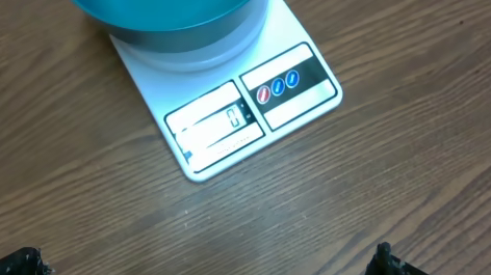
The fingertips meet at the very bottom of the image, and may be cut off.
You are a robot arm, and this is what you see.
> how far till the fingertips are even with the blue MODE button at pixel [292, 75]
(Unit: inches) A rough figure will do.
about 8in
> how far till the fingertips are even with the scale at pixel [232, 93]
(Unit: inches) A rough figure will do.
about 8in
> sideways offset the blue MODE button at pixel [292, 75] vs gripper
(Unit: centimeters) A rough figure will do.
7cm right
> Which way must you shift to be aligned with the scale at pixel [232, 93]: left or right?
right
